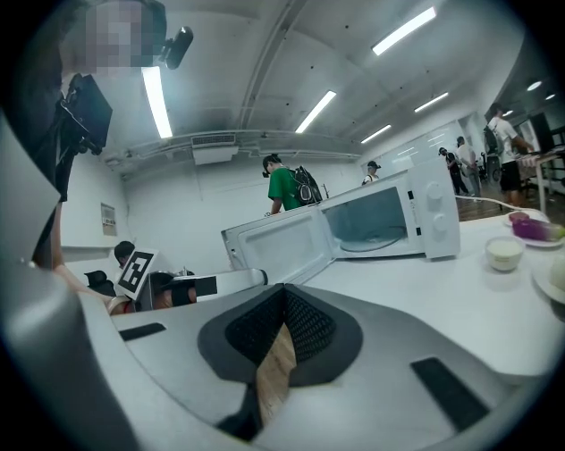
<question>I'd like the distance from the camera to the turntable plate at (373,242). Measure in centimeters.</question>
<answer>roughly 43.9 cm</answer>
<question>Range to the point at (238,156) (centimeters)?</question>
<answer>roughly 309.0 cm</answer>
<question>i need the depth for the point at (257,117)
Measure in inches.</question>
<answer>roughly 100.1 in</answer>
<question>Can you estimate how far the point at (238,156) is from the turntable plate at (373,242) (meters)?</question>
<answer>roughly 3.514 m</answer>
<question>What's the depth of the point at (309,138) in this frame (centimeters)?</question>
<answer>roughly 363.7 cm</answer>
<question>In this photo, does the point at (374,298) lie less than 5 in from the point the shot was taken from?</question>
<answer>nope</answer>
